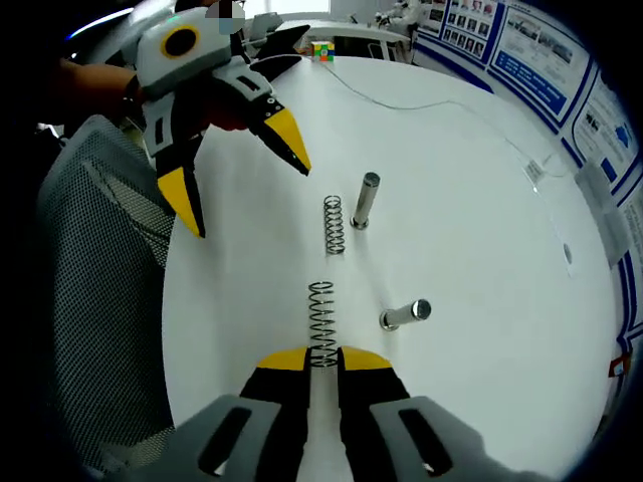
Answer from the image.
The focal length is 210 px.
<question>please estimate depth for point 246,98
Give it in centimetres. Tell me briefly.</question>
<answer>Looking through the camera, point 246,98 is about 12.1 cm away.</answer>
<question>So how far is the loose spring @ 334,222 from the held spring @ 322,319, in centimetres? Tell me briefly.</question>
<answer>The Euclidean distance from the loose spring @ 334,222 to the held spring @ 322,319 measures 8.5 cm.</answer>
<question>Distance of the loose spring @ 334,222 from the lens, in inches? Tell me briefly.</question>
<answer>The distance from the camera to the loose spring @ 334,222 is 7.4 in.</answer>
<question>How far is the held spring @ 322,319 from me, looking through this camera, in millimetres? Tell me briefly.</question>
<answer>Seen from the camera, the held spring @ 322,319 lies at a depth of 154 mm.</answer>
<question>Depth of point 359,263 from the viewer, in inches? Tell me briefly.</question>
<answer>The camera is separated from point 359,263 by 6.8 in.</answer>
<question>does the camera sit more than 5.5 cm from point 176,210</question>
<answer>Yes.</answer>
